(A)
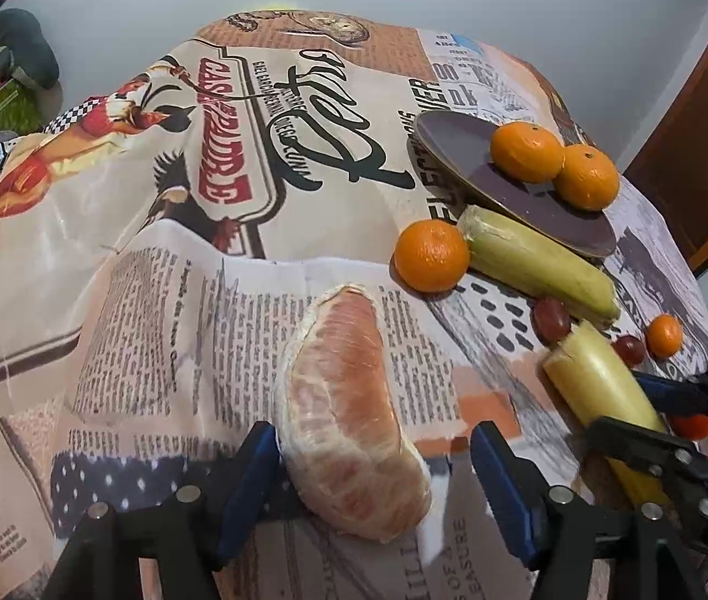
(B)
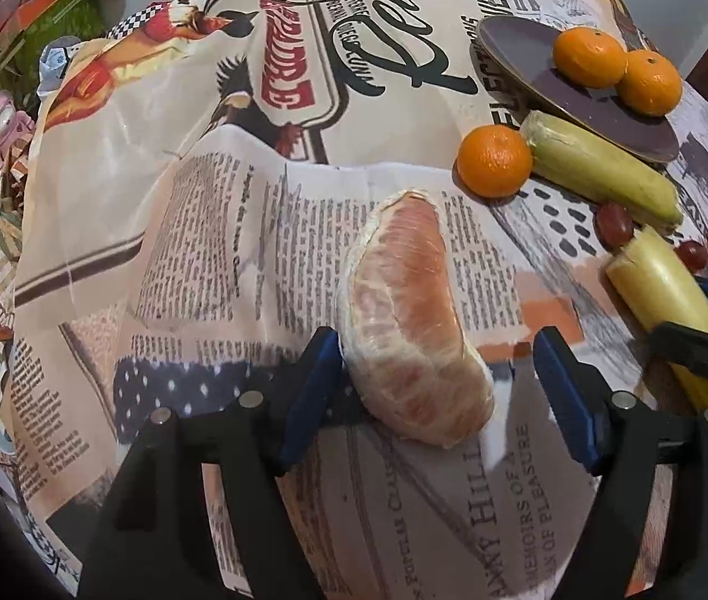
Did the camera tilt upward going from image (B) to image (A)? yes
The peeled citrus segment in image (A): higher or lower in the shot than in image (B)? lower
